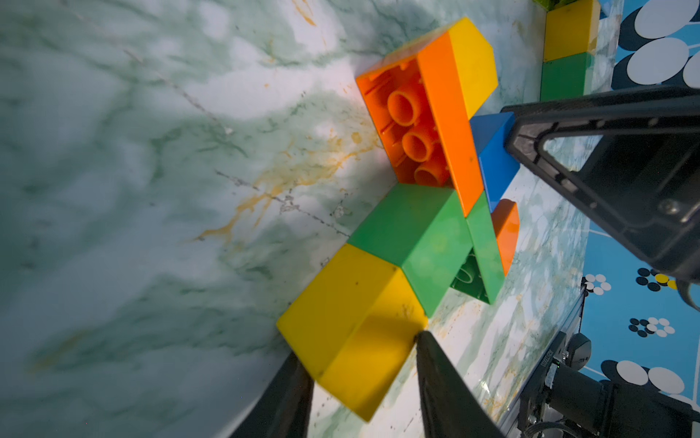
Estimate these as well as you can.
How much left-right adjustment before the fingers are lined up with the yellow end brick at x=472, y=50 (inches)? 1.8 in right
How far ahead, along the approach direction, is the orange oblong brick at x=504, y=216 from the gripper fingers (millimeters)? 56 mm
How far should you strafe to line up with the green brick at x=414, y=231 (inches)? 0.8 in right
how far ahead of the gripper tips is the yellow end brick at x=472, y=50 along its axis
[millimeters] 52 mm
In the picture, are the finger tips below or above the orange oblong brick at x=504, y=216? below
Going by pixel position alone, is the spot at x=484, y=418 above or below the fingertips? below
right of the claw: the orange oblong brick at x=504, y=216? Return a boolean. true
